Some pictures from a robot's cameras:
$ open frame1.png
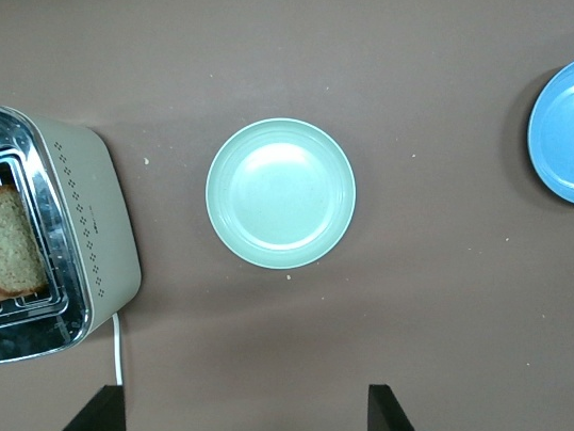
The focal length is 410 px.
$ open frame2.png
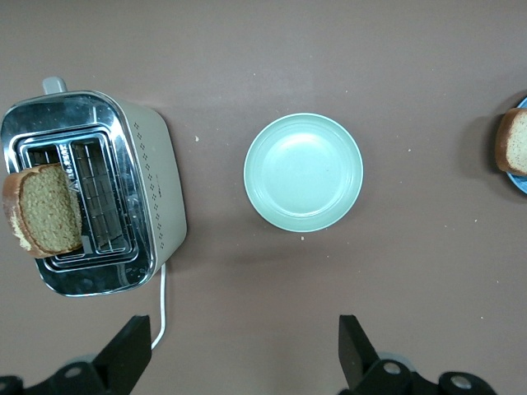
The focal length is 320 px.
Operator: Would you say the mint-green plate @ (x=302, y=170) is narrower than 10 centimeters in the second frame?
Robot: No
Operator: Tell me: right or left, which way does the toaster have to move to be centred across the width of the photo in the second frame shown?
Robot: Right
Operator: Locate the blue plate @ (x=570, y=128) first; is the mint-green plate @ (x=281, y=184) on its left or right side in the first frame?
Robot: Left
